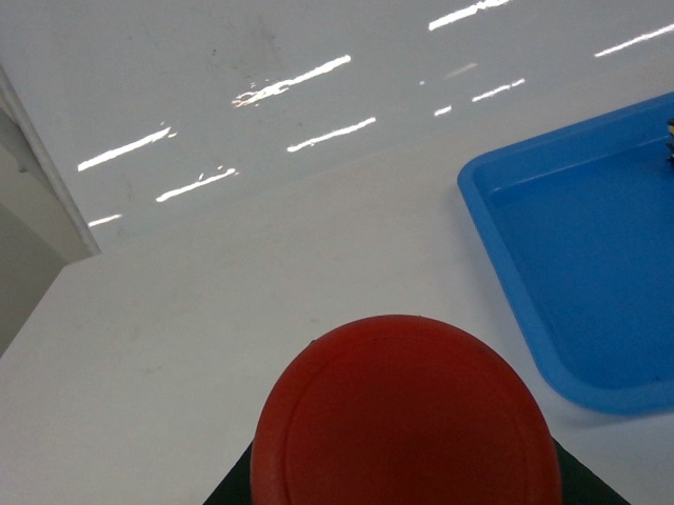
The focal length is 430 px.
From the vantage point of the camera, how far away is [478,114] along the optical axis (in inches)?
20.97

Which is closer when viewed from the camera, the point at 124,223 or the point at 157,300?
the point at 157,300

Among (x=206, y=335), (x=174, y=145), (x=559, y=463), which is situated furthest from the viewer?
(x=174, y=145)

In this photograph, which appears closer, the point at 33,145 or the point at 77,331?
the point at 77,331

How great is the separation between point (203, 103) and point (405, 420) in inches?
23.14

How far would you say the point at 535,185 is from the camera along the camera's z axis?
39.2cm

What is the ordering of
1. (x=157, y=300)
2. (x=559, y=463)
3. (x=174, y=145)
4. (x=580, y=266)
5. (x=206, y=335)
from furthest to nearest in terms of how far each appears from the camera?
1. (x=174, y=145)
2. (x=157, y=300)
3. (x=206, y=335)
4. (x=580, y=266)
5. (x=559, y=463)

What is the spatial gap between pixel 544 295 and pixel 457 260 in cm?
8.1

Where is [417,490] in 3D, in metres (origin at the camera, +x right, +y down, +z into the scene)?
(0.010, 0.033, 0.060)

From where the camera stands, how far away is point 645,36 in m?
0.487

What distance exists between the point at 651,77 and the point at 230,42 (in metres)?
0.492

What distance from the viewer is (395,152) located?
0.548 m

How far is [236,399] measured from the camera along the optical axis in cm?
35.0

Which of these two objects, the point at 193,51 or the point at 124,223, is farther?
the point at 124,223

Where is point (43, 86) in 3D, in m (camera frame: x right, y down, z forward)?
(-0.410, -0.240, 0.575)

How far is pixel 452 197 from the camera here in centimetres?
43.0

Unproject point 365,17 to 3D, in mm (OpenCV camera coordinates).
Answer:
(25, -295, 507)

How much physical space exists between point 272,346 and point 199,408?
0.258 ft

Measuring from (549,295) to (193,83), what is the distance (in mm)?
502

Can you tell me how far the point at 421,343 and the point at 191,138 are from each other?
0.591 metres

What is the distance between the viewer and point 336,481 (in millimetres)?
61

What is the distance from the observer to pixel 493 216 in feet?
1.250

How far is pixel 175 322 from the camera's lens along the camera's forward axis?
45.5 cm
